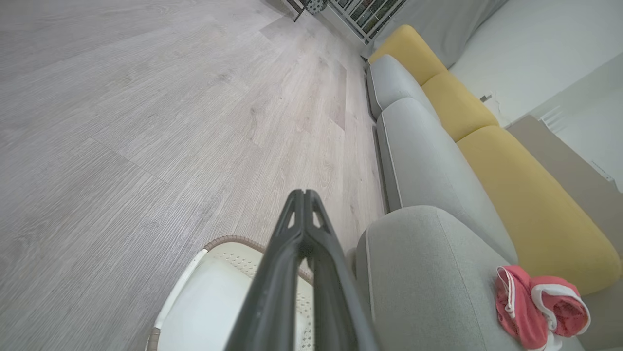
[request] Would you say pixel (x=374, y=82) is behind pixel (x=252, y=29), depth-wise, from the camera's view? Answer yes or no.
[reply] yes
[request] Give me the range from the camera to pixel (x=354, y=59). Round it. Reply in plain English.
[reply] Somewhere near 10 feet.
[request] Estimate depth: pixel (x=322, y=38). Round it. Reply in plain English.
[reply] Depth: 8 feet.
